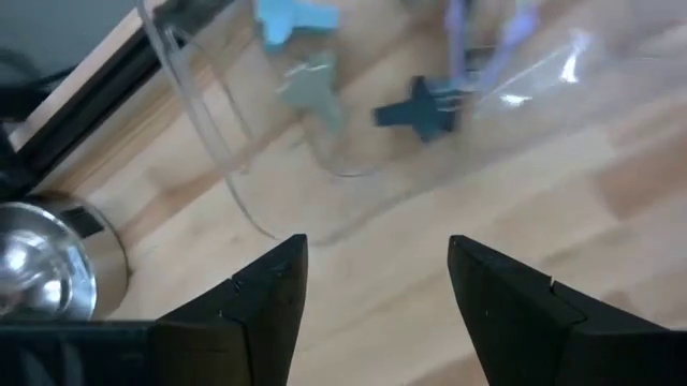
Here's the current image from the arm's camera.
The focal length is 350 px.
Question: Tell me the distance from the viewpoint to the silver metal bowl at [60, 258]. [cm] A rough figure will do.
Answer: 28 centimeters.

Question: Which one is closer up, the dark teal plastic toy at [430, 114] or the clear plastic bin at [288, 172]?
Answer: The dark teal plastic toy.

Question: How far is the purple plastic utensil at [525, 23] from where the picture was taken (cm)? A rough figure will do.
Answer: 22 centimeters.

